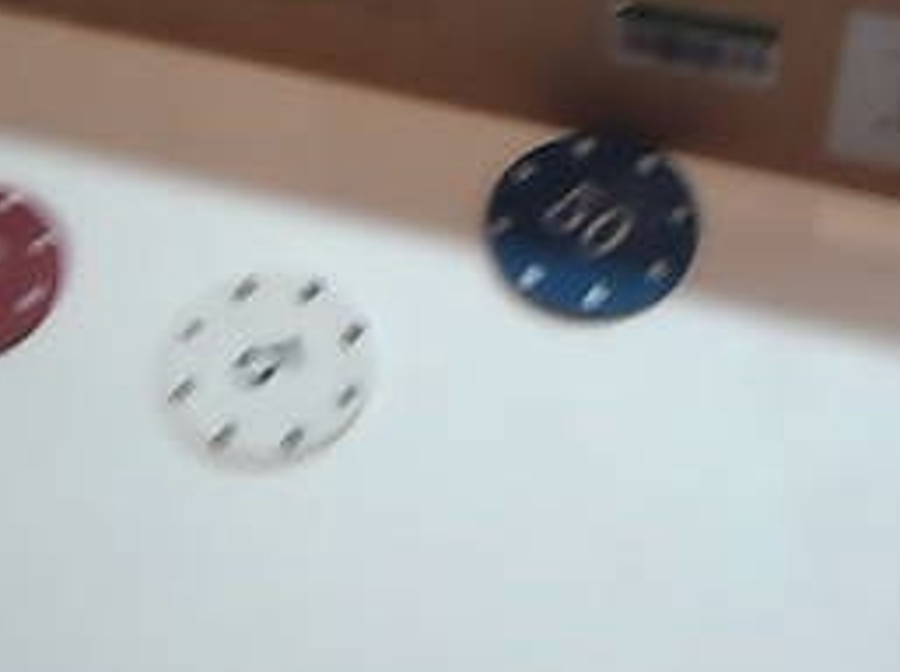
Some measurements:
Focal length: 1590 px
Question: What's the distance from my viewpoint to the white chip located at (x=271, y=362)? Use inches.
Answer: From the viewpoint of this photo, the white chip located at (x=271, y=362) is 11.1 inches away.

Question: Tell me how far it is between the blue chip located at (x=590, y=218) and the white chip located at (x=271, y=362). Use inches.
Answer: The blue chip located at (x=590, y=218) and the white chip located at (x=271, y=362) sit about 2.5 inches from each other.

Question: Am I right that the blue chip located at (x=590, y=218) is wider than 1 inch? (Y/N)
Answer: Y

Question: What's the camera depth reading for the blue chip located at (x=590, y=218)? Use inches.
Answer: From the lens, the blue chip located at (x=590, y=218) is about 11.4 inches away.

